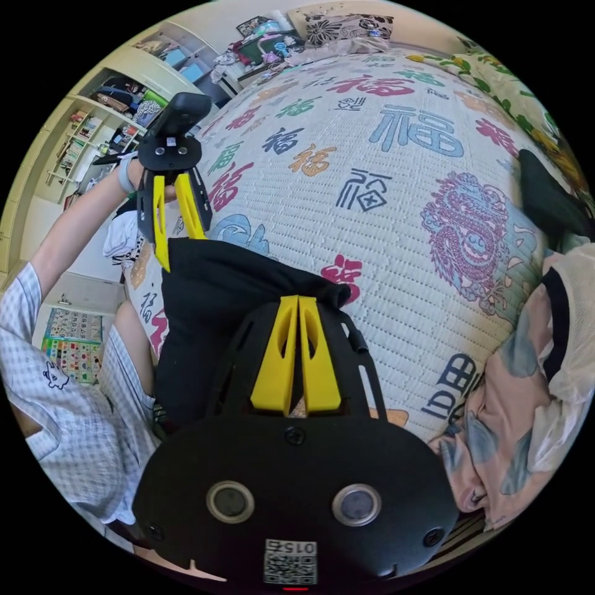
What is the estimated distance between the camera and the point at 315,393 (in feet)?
0.20

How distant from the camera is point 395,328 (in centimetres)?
14.0

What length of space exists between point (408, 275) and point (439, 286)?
1.27 inches

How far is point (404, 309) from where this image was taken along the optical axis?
13.8cm

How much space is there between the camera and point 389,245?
149mm

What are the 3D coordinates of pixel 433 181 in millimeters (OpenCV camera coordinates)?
(153, -137, 131)

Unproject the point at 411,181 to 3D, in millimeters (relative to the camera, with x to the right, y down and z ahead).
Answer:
(127, -135, 142)

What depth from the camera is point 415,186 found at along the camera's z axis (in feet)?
0.46

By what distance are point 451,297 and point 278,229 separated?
202mm

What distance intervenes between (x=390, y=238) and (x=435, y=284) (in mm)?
61

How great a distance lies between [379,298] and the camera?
0.489 ft

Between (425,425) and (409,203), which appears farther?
(409,203)

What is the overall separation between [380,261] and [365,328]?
6.4cm

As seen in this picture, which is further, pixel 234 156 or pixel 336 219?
pixel 234 156

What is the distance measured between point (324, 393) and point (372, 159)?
9.87 inches

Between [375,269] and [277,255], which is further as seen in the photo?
[277,255]

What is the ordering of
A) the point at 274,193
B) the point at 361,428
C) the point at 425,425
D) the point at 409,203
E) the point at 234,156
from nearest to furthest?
the point at 361,428 → the point at 425,425 → the point at 409,203 → the point at 274,193 → the point at 234,156

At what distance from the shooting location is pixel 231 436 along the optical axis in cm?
4.3

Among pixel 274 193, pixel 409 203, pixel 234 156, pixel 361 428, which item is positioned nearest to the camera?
pixel 361 428

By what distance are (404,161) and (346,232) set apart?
5.00 inches

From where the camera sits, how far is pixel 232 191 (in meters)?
0.25

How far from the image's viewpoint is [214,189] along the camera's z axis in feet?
0.93

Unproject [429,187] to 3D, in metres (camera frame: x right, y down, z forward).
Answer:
(0.145, -0.127, 0.133)
